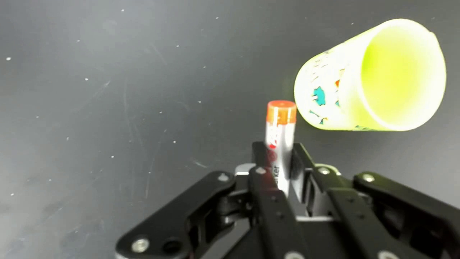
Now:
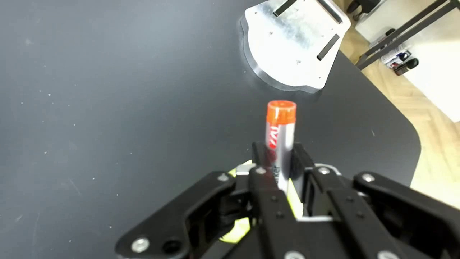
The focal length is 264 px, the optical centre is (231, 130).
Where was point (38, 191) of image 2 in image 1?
[122, 54]
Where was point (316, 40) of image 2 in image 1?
out of view
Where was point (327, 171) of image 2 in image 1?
on the gripper
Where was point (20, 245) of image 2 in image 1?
[114, 110]
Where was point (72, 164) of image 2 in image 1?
[153, 26]
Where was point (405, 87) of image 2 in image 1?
out of view
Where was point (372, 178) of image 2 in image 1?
on the gripper
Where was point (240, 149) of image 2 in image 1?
[342, 22]
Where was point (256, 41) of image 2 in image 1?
out of view
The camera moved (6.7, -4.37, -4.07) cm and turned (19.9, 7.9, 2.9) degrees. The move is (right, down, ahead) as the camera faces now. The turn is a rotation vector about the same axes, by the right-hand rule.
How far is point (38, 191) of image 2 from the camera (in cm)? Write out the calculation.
Same point in image 1: (122, 54)
Lens distortion: small
Without the rotation = (122, 54) rotated by (-19.9, -7.9, -2.9) degrees = (80, 153)
Shift in x = 80 - 38 = 42 px
Pixels from centre = 80 - 231 = -151 px
Depth = (focal length * move right - pixels from centre * move ahead) / shift = (264 * 6.7 - (-151) * (-4.07)) / 42 = (1768.8 - 614.57) / 42 = 1154.23 / 42 = 27.5 cm
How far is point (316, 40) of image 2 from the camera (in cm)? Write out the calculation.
Same point in image 1: out of view, so can't triangulate
Depth by eye ≈ 51.2 cm
